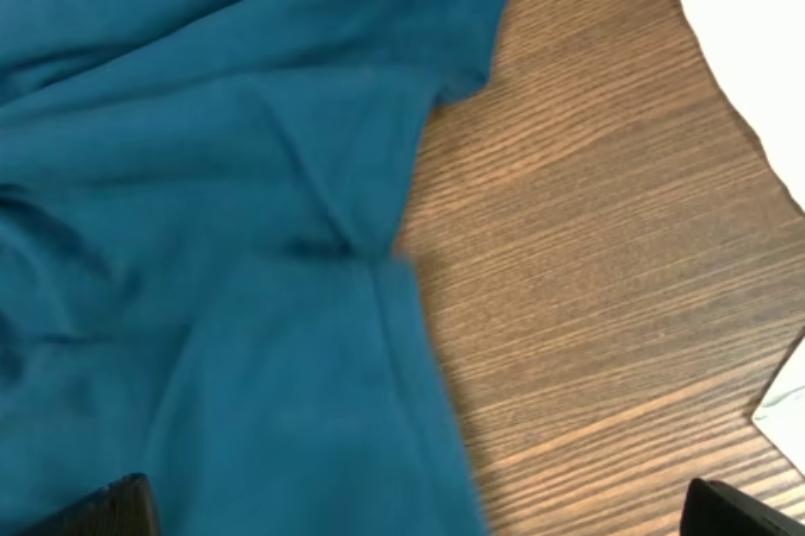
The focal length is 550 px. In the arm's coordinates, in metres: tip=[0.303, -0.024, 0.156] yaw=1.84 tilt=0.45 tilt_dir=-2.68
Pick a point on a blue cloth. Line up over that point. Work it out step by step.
Blue cloth: at (159, 311)
Where the gripper would land: (465, 380)
Offset right in the image ≈ -0.156 m
Offset up in the image ≈ 0.032 m
Image right, in the arm's axes = (cos(yaw), sin(yaw)) = (cos(1.84), sin(1.84)) = (-0.266, 0.964)
Image up, in the arm's axes = (-sin(yaw), cos(yaw)) = (-0.964, -0.266)
Move = offset right × image right + offset up × image up = -0.156 × (-0.266, 0.964) + 0.032 × (-0.964, -0.266) = (0.011, -0.159) m
New position = tip + move = (0.303, -0.024) + (0.011, -0.159) = (0.314, -0.183) m
Length of the move = √(0.011² + (-0.159)²) = 0.159 m
Lined up before the move (within 0.02 m)? 0.159 ≥ 0.02, so no
